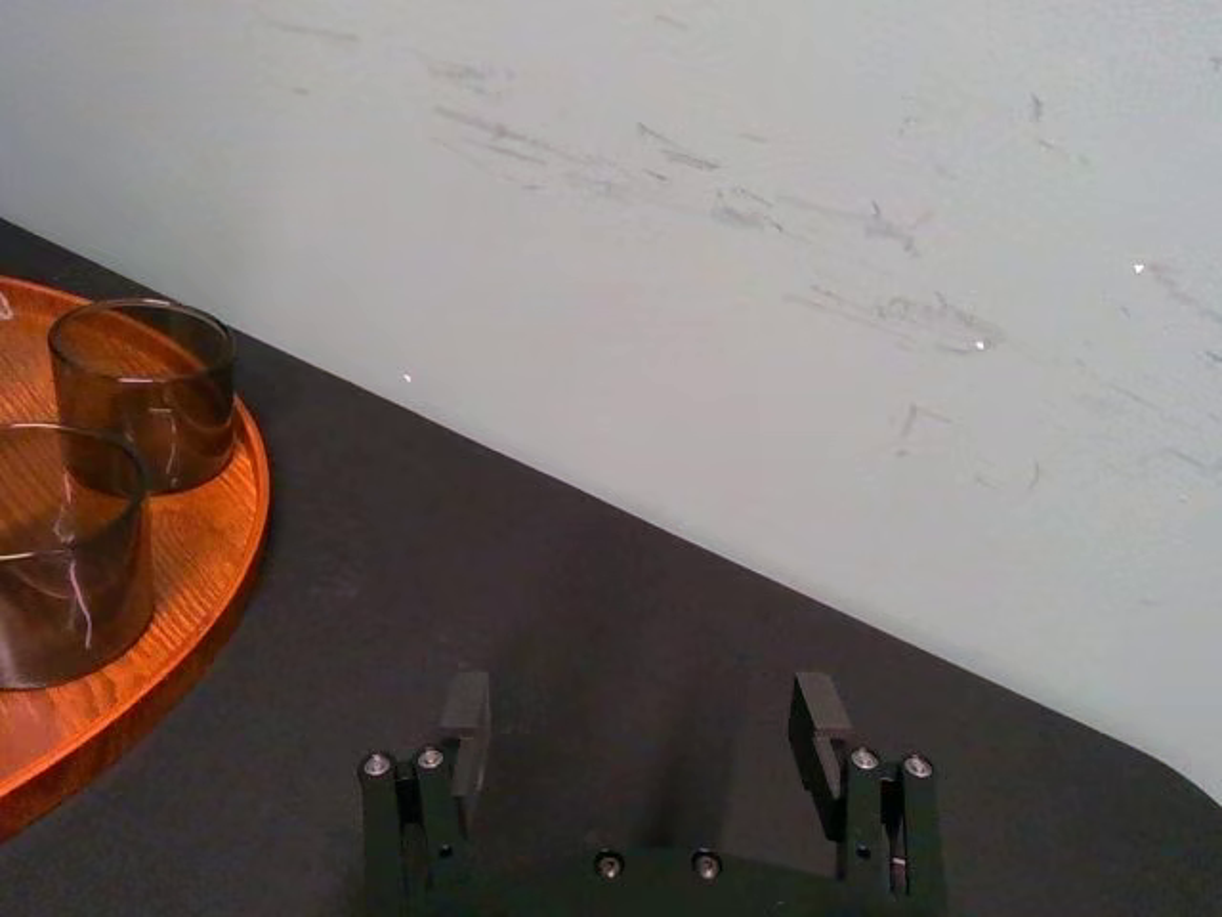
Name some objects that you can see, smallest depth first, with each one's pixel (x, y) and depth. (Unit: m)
brown glass cup: [77, 591]; 0.228 m
brown glass cup: [159, 375]; 0.294 m
round wooden tray: [207, 543]; 0.307 m

